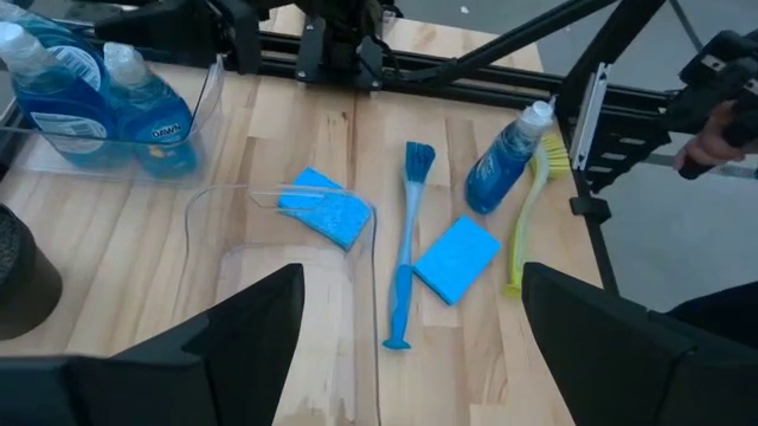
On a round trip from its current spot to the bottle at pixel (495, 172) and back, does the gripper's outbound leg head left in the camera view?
no

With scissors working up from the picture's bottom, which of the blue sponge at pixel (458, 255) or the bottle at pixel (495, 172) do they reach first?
the blue sponge

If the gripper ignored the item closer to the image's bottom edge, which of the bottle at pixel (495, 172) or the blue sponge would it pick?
the bottle

